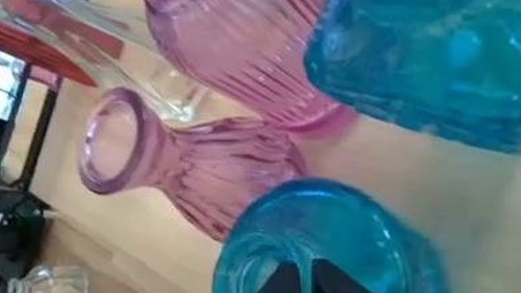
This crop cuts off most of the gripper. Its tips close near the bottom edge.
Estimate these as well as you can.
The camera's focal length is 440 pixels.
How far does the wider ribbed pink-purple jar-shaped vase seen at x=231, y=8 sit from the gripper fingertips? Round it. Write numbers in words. Nine centimetres
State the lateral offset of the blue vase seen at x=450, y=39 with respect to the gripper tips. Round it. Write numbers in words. Right three centimetres
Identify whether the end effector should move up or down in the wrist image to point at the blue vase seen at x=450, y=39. Up
